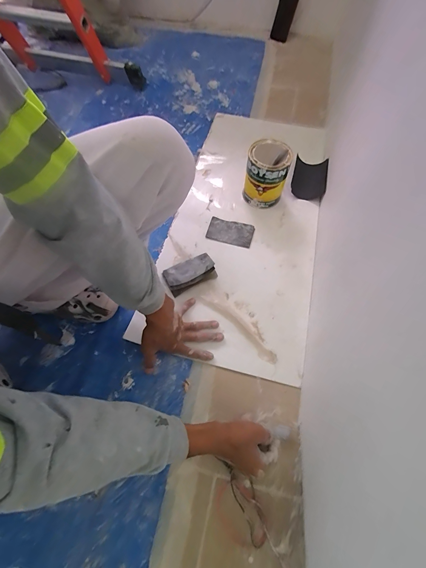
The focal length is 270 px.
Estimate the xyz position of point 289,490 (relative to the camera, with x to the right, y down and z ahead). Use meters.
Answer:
(0.131, 0.352, 0.458)

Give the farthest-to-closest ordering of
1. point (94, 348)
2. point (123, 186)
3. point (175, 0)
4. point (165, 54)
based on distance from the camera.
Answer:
point (175, 0)
point (165, 54)
point (94, 348)
point (123, 186)

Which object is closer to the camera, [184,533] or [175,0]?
[184,533]

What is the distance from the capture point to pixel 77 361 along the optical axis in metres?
0.550

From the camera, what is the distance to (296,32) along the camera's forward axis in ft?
3.866

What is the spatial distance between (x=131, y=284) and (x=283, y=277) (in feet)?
1.279

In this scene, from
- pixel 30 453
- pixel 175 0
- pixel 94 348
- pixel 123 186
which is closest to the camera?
pixel 30 453

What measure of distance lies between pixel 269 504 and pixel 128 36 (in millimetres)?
1590

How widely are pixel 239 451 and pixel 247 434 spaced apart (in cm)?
2.7

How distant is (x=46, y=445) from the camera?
27.9cm

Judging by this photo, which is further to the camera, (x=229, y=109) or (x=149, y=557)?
(x=229, y=109)

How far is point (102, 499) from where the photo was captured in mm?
452

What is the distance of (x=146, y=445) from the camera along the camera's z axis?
343 mm

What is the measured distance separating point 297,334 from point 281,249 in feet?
0.746

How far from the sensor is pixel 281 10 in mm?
1159

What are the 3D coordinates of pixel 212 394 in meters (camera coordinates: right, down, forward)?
(-0.001, 0.216, 0.521)

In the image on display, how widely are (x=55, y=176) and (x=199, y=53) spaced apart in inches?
48.83

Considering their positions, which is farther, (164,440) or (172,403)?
(172,403)

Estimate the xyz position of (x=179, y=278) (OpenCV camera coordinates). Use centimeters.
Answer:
(-7.4, -1.1, 60.3)

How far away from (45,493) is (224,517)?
0.306m

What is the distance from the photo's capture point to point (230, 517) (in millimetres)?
445

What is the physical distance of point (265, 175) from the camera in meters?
0.636

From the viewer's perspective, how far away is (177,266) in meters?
0.636
